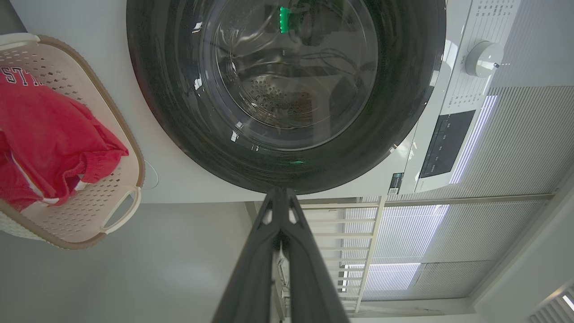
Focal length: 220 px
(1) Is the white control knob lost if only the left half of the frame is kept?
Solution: yes
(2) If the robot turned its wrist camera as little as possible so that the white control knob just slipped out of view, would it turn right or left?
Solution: left
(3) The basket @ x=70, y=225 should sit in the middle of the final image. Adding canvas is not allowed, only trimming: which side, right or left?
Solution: right
